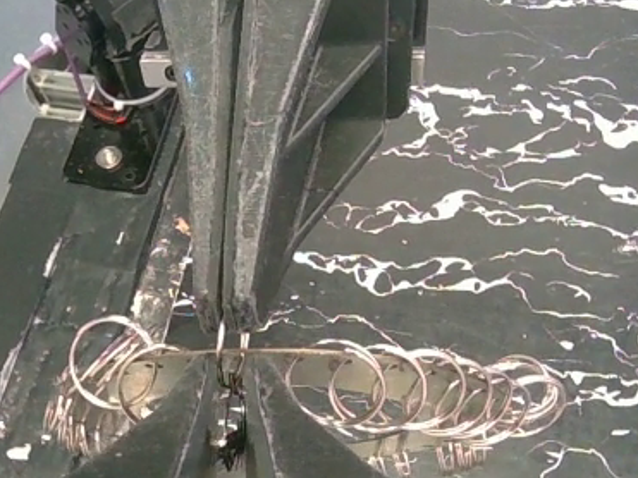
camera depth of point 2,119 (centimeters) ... 53.7
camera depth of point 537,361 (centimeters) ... 43.8
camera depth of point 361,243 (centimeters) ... 47.9
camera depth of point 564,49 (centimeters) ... 55.8
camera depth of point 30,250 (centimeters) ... 47.9
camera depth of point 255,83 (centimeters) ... 13.0
